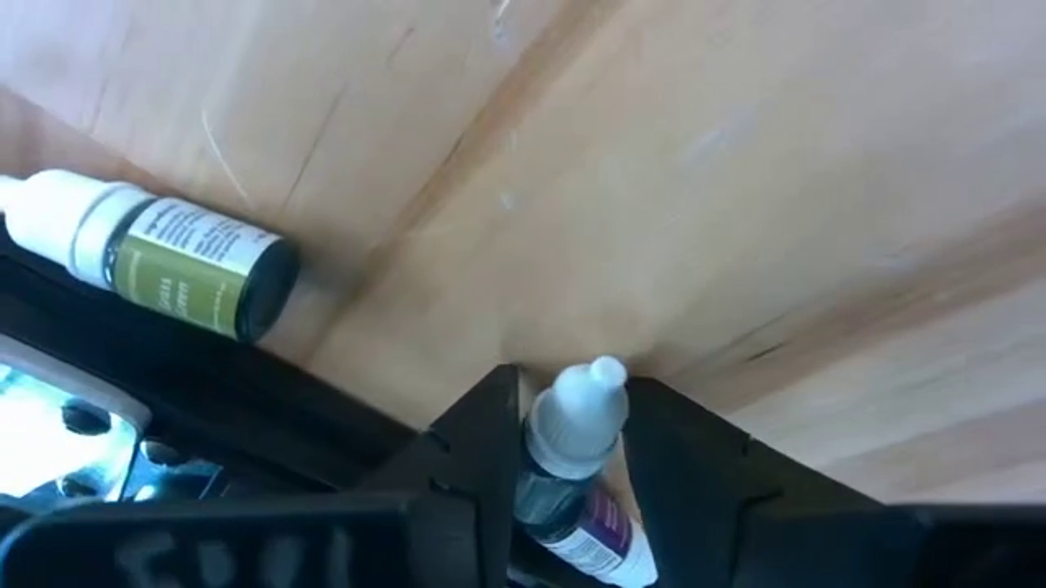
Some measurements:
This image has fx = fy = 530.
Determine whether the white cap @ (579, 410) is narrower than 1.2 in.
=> Yes.
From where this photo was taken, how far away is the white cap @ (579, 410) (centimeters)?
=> 10
